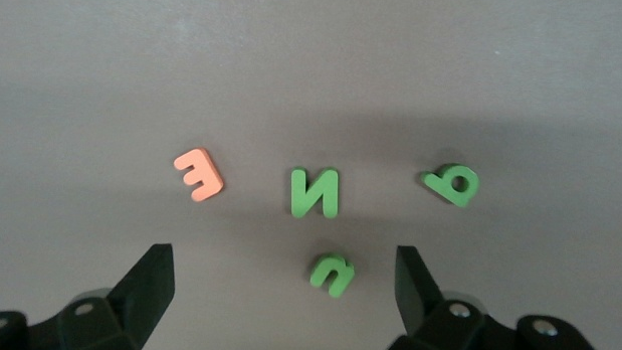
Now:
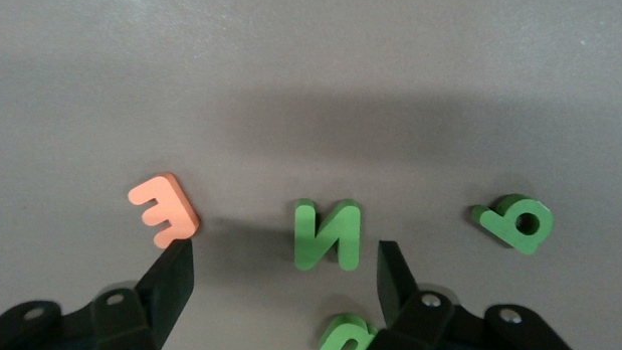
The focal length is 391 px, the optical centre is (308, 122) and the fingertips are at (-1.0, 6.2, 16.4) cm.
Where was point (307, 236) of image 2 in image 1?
[300, 193]
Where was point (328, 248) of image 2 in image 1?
[315, 202]
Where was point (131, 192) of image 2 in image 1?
[176, 160]
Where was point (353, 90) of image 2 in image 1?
[332, 88]
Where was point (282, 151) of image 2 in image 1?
[283, 132]
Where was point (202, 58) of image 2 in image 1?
[226, 66]
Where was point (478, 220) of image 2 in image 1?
[424, 181]
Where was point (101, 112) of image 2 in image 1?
[155, 104]
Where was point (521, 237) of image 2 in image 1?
[455, 194]
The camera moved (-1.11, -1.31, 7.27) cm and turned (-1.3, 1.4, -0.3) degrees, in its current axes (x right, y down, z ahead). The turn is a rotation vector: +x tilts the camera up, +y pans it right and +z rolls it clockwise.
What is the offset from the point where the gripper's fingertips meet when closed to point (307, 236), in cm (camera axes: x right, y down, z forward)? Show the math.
Match in image 1: (300, 193)
Lens distortion: small
With the camera's turn undone = (300, 193) rotated by (1.3, -1.4, 0.3) degrees = (290, 184)
Shift in y = 184 − 236 = -52 px
Pixels from centre = 184 − 122 = 62 px
Depth = (focal length × move down − pixels from centre × move ahead) ÷ shift = (391 × (-1.31) − 62 × 7.27) ÷ (-52) = (-512.21 − 450.74) ÷ (-52) = -962.95 ÷ (-52) = 18.5 cm
Right of the camera = (x − centre x) × depth ÷ focal length = (307 − 308) × 18.5 ÷ 391 = 0.0 cm
Down from the camera = (y − centre y) × depth ÷ focal length = (236 − 122) × 18.5 ÷ 391 = 5.4 cm
Offset = (right, down, depth) − fingertips = (0.0, 5.4, 18.5) − (-1.0, 6.2, 16.4) = (1.0, -0.8, 2.1) cm
Would the fingertips close on that exact spot? no
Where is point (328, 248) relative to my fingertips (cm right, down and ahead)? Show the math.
Match in image 1: (315, 202)
Lens distortion: small
With the camera's turn undone = (315, 202) rotated by (1.3, -1.4, 0.3) degrees = (305, 193)
Shift in y = 193 − 248 = -55 px
Pixels from centre = 193 − 122 = 71 px
Depth = (focal length × move down − pixels from centre × move ahead) ÷ shift = (391 × (-1.31) − 71 × 7.27) ÷ (-55) = (-512.21 − 516.17) ÷ (-55) = -1028.38 ÷ (-55) = 18.7 cm
Right of the camera = (x − centre x) × depth ÷ focal length = (328 − 308) × 18.7 ÷ 391 = 1.0 cm
Down from the camera = (y − centre y) × depth ÷ focal length = (248 − 122) × 18.7 ÷ 391 = 6.0 cm
Offset = (right, down, depth) − fingertips = (1.0, 6.0, 18.7) − (-1.0, 6.2, 16.4) = (2.0, -0.2, 2.3) cm
Would the fingertips close on that exact spot? no
